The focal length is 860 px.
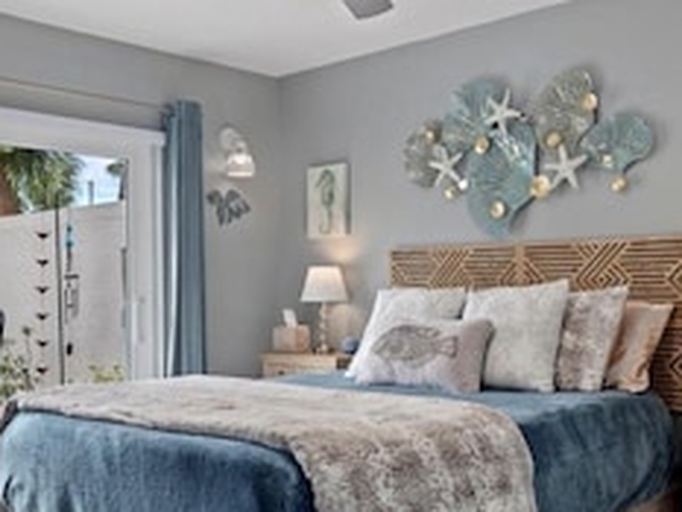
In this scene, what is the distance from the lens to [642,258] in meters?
3.80

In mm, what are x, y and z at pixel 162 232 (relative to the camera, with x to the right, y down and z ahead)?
(-999, -118, 4897)

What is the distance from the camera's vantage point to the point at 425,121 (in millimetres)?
4748

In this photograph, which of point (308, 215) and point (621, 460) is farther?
point (308, 215)

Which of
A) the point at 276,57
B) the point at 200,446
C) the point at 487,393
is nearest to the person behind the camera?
the point at 200,446

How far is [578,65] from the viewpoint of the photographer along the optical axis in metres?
4.11

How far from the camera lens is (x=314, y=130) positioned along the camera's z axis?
17.7 ft

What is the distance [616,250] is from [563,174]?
0.47m

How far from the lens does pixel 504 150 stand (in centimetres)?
434

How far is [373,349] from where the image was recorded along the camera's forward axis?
375 cm

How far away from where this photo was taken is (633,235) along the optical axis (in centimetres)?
388

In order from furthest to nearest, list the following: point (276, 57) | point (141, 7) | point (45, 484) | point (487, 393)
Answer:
1. point (276, 57)
2. point (141, 7)
3. point (487, 393)
4. point (45, 484)

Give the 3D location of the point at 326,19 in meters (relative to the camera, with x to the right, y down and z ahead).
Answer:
(-0.06, -1.17, 4.39)

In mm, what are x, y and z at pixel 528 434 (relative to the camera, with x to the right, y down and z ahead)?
(607, 579, 2696)

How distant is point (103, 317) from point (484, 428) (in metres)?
2.92

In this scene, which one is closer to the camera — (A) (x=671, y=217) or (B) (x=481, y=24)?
(A) (x=671, y=217)

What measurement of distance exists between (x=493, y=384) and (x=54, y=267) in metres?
2.52

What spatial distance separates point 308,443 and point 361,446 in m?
0.15

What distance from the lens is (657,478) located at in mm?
3321

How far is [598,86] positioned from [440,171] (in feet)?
3.13

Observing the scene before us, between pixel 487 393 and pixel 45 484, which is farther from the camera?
pixel 487 393

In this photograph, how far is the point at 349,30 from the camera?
15.1 ft

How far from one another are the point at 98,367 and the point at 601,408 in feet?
9.49
